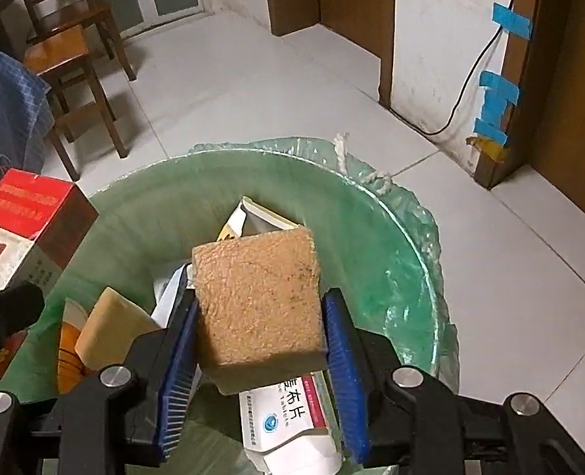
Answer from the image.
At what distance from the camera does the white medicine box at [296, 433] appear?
199 mm
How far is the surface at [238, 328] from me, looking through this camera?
113 mm
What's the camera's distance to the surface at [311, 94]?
1673 mm
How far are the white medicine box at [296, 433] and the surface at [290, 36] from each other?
2195 mm
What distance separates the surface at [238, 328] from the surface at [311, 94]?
1691 mm
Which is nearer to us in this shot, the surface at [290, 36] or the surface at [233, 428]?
The surface at [233, 428]
